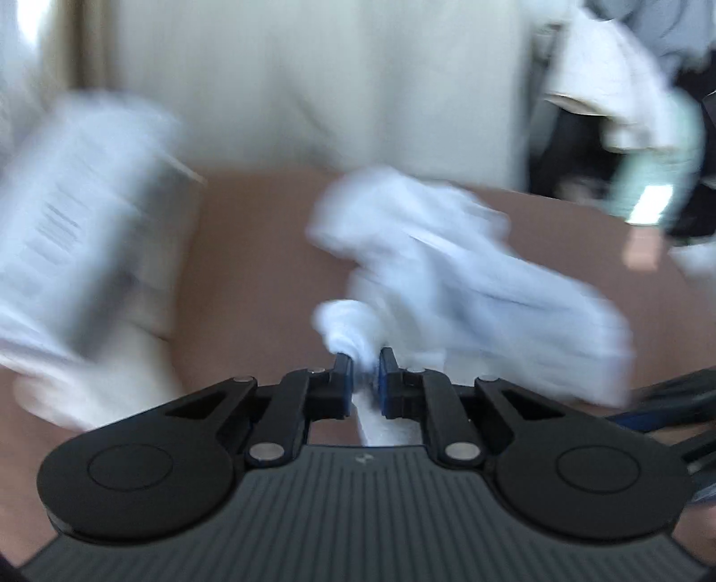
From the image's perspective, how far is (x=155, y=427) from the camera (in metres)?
0.063

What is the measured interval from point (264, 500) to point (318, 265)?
31.4 centimetres

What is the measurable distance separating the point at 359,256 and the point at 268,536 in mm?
334

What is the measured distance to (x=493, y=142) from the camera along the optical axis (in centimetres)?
68.2

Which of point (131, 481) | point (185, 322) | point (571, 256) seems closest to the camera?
point (131, 481)

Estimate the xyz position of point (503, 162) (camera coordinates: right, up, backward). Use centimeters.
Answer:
(34.3, 31.4, -71.4)

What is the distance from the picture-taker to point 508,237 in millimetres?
450

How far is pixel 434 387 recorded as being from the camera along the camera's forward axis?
3.71 inches

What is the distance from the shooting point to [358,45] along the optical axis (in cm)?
51.2

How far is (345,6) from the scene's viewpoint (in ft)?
1.483

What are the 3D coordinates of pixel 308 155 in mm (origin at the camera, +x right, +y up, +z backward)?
(-115, 291, -661)

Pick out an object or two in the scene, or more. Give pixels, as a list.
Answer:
- crumpled white garment (448, 269)
- mint-green sleeve (654, 179)

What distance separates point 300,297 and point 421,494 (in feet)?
0.913

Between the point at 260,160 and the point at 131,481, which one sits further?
the point at 260,160

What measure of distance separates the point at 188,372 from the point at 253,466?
0.722 feet

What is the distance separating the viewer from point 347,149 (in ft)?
2.113

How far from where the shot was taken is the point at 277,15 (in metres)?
0.457
